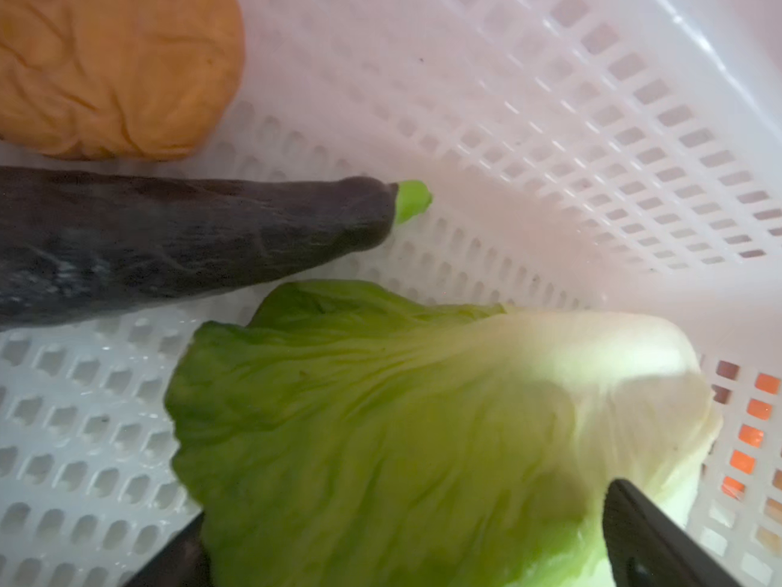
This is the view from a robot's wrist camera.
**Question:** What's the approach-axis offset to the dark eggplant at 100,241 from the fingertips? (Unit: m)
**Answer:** I'd say 0.030 metres.

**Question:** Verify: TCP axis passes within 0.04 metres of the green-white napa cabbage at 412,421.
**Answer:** yep

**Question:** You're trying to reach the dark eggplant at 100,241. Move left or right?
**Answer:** left

